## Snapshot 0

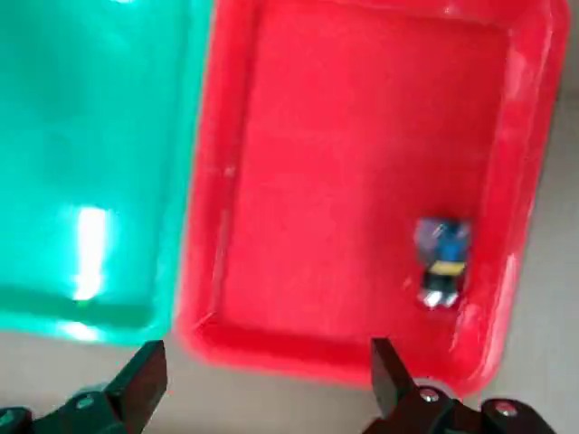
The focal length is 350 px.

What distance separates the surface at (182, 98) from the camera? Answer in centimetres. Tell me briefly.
Somewhere near 29.0 centimetres.
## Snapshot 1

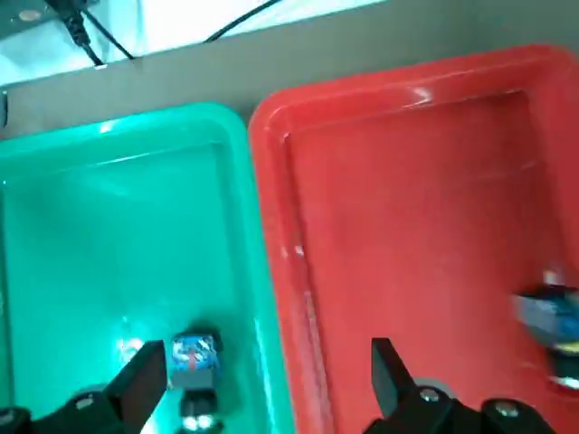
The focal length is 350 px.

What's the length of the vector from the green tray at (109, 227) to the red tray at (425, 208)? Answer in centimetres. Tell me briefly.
Approximately 27.2 centimetres.
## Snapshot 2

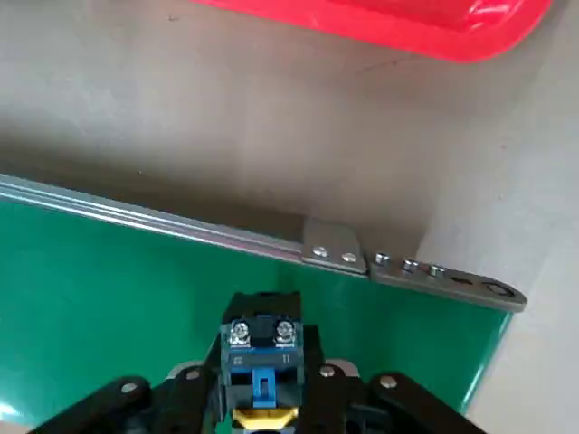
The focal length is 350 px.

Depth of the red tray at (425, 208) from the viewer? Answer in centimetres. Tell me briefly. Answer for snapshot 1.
It's 29.2 centimetres away.
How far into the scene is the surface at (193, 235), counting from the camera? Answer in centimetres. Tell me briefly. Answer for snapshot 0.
Maybe 27.6 centimetres.
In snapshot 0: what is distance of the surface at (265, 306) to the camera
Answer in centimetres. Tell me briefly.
Close to 30.8 centimetres.
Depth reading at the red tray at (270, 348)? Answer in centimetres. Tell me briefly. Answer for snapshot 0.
Maybe 28.9 centimetres.
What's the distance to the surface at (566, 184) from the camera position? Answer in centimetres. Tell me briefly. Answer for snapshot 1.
Depth: 27.6 centimetres.
